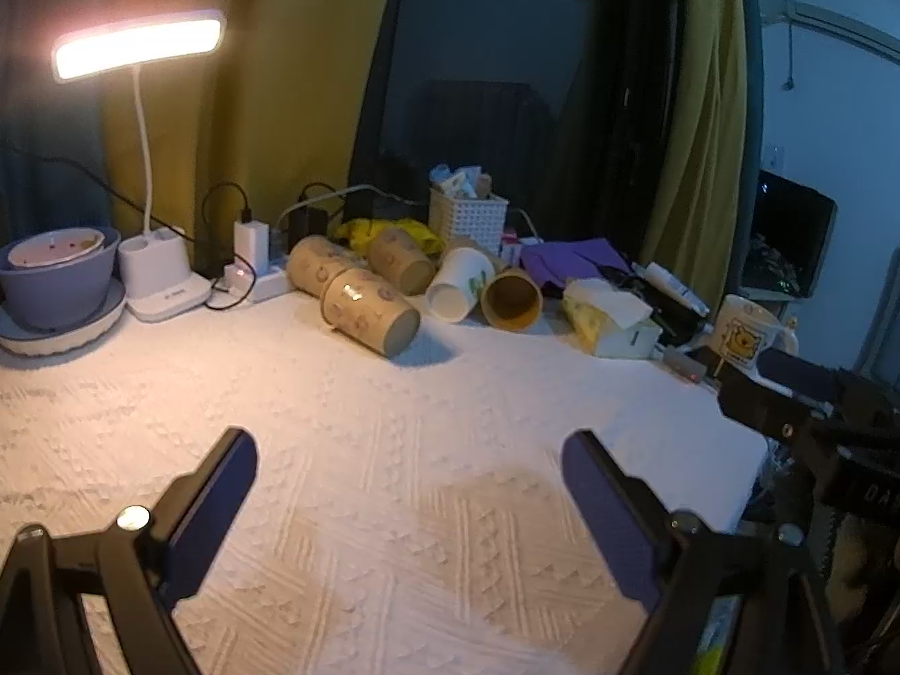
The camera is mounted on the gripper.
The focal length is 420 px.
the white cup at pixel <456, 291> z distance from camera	459 mm
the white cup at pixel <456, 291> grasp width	55 mm
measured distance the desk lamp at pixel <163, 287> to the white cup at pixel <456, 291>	347 mm
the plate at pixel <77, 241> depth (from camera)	357 mm
